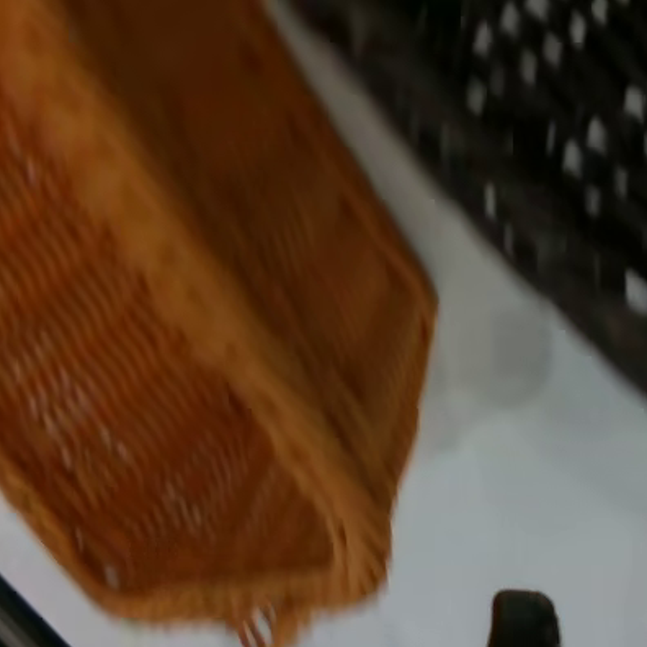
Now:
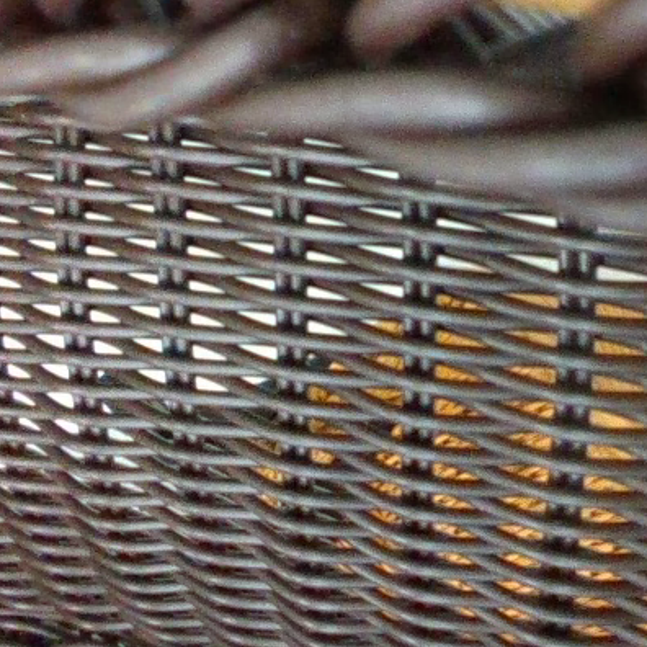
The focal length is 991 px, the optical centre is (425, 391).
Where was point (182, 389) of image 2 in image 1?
out of view
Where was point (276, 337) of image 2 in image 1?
out of view
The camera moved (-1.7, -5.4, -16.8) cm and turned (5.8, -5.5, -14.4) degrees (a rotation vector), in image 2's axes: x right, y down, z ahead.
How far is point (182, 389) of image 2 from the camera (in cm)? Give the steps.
Same point in image 1: out of view, so can't triangulate
Estimated depth ≈ 19.8 cm
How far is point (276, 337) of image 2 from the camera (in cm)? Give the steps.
Same point in image 1: out of view, so can't triangulate
Estimated depth ≈ 18.6 cm
